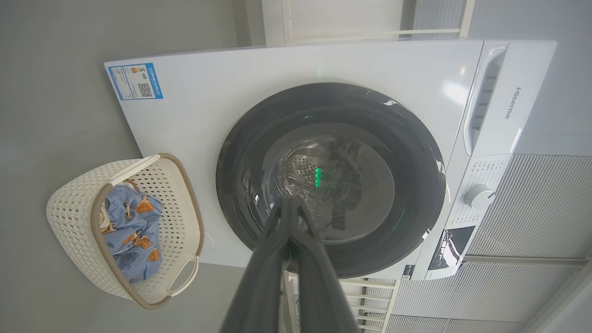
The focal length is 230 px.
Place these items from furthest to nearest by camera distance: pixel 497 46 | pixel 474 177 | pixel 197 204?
pixel 197 204 → pixel 474 177 → pixel 497 46

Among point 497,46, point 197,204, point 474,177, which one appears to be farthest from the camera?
point 197,204

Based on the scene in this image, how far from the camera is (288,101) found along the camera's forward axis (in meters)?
0.395

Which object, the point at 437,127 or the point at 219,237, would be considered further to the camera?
the point at 219,237

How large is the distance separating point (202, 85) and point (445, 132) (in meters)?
0.458

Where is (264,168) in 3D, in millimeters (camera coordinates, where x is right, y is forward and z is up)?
(-65, 498, -20)

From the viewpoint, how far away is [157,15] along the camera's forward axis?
613 mm

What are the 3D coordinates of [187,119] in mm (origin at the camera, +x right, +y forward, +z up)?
(-223, 475, 83)

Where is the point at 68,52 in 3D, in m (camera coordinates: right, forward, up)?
(-0.413, 0.395, 0.194)

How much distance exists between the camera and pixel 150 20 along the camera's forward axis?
1.939 feet

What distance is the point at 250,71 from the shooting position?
411mm

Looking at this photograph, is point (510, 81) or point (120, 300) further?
point (120, 300)

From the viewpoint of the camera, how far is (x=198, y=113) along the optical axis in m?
0.465

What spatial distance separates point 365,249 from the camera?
539 millimetres

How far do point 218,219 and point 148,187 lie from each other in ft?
0.610

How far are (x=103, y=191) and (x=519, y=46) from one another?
2.192 feet

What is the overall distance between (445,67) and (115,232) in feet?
2.132

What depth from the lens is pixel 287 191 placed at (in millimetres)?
568

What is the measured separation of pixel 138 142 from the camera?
0.524 m

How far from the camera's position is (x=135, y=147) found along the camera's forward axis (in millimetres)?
548

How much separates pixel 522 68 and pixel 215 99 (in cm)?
52.5

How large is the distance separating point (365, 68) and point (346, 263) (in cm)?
43.9
